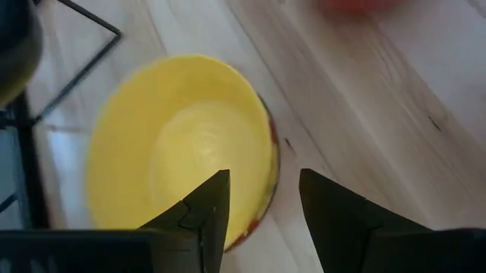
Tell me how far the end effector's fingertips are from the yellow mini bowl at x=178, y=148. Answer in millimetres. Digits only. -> 98
